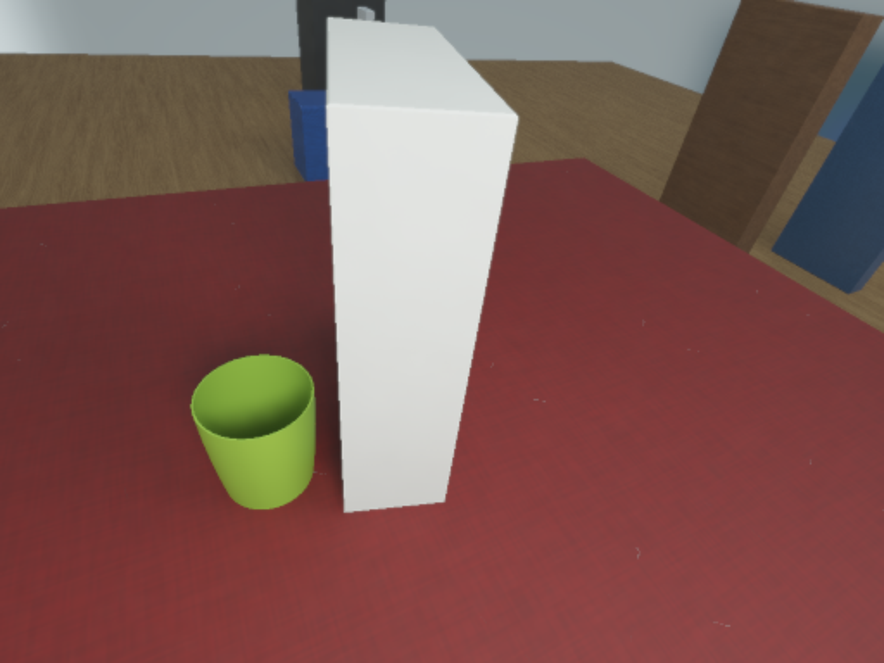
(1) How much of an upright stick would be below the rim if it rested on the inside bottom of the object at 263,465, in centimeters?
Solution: About 7.3 cm
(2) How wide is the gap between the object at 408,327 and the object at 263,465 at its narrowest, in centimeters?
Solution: About 1.5 cm
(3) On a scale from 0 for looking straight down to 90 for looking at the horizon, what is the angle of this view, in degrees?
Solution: About 51 degrees
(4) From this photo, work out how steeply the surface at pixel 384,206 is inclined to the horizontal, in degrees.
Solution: About 90 degrees
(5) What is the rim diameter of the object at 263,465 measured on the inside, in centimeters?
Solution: About 6.4 cm
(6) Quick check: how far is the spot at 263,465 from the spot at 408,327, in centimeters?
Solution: About 12.5 cm
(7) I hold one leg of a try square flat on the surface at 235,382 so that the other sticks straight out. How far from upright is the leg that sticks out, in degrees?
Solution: About 88 degrees
